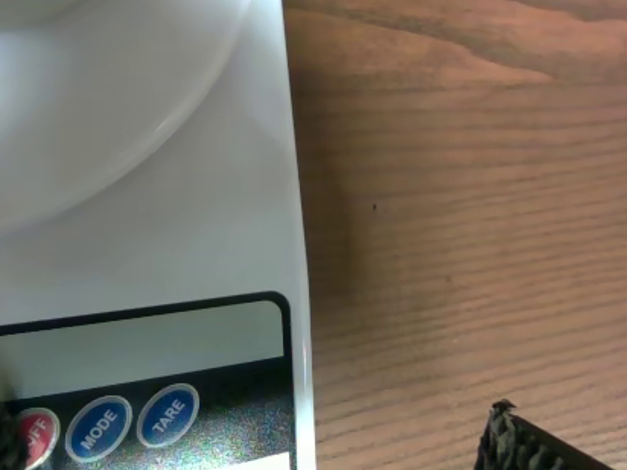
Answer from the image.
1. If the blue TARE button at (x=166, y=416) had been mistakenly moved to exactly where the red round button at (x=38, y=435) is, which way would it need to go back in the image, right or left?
Right.
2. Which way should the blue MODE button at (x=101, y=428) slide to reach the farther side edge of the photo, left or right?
Right.
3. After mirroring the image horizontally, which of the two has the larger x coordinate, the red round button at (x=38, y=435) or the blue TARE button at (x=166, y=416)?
The red round button.
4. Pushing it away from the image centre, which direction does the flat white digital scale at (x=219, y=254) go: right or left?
Left.
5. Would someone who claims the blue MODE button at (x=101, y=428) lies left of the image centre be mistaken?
No.
